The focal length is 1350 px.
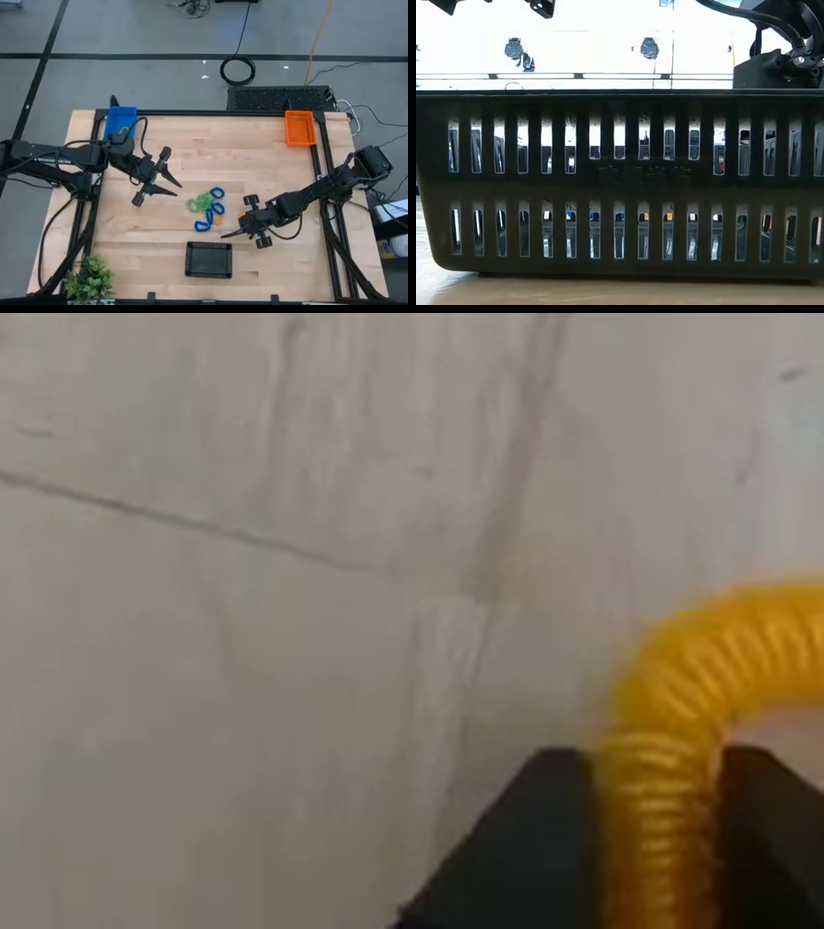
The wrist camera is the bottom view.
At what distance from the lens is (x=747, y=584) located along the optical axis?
112 millimetres

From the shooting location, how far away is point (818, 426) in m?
0.113

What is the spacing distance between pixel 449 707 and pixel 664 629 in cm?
1.9

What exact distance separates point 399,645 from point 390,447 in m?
0.017

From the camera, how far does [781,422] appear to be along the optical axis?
113mm

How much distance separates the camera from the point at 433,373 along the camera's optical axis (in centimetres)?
11.2

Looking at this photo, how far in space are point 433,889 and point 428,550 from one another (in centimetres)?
3.9

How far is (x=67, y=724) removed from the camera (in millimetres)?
114

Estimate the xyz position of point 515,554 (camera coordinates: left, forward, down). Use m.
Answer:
(-0.009, 0.112, -0.006)

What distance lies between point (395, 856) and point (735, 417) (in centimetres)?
4.7

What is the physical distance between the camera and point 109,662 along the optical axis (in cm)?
11.4

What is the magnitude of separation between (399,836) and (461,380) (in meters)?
0.038

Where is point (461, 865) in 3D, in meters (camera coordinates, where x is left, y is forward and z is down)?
(-0.003, 0.083, 0.015)

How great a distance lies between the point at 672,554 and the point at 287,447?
0.034 meters

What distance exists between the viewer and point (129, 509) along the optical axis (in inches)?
4.39

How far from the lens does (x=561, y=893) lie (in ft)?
0.256

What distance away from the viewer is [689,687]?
0.105 meters

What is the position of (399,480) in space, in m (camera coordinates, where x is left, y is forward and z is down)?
(0.001, 0.112, -0.012)
